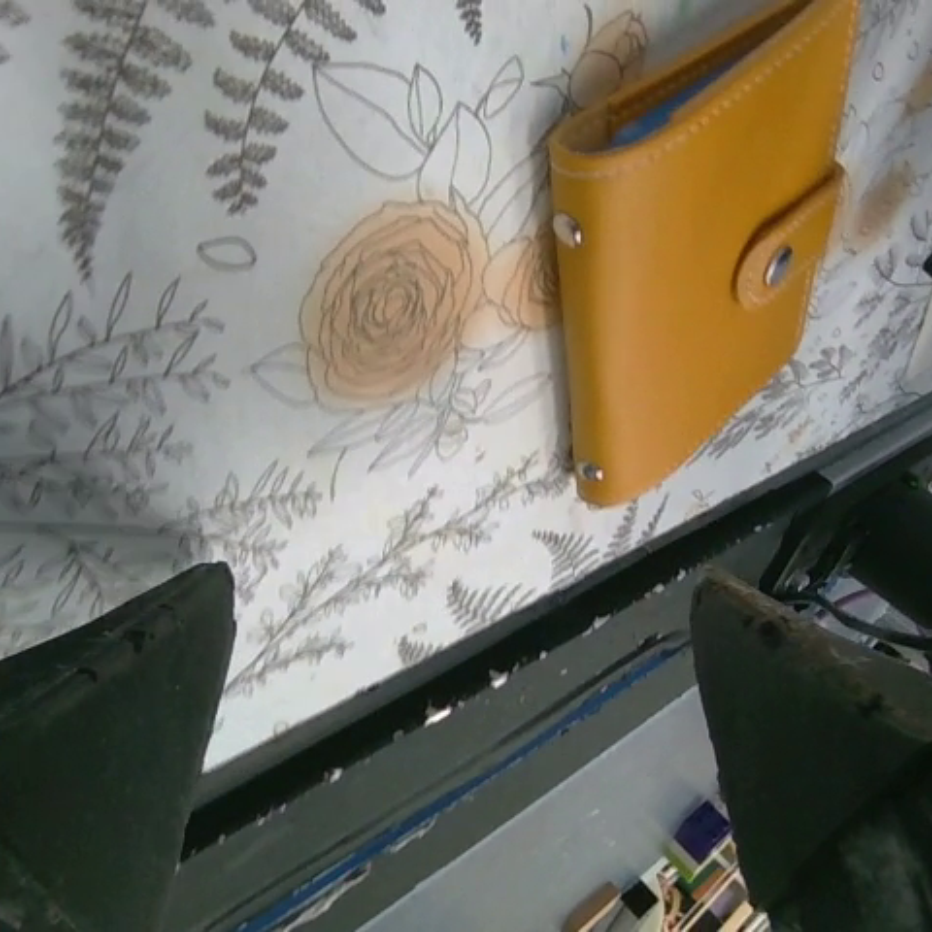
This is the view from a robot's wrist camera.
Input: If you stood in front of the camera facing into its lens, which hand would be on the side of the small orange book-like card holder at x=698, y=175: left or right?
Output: left
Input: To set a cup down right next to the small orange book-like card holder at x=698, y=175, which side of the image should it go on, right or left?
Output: right
